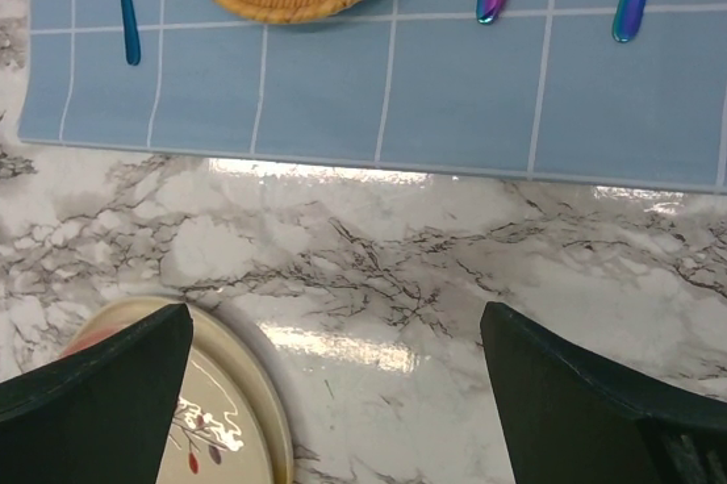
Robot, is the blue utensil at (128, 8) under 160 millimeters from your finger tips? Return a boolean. false
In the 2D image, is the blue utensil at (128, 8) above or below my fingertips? above
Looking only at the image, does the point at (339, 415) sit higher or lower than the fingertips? lower
